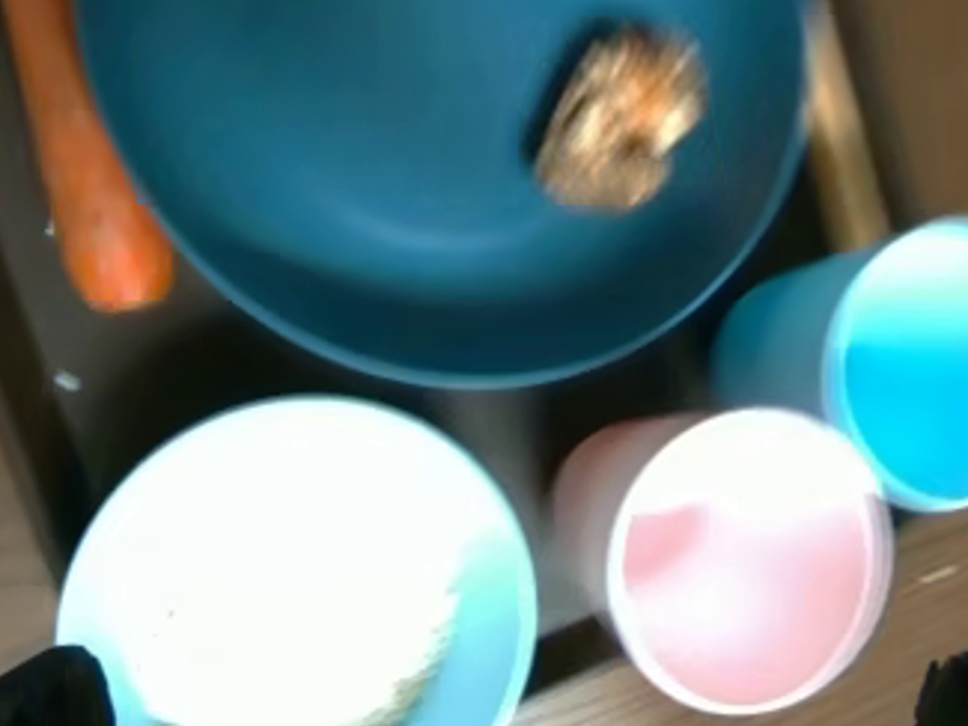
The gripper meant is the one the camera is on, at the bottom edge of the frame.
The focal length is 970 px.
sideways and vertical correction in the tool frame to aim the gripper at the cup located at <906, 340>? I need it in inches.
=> Right 4.7 inches, down 2.2 inches.
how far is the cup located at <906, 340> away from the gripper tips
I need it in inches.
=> Approx. 9.5 inches.
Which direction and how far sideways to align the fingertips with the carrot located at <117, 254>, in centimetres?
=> Left 10.6 centimetres.
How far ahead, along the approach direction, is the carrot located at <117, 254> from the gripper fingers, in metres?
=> Approx. 0.167 metres.
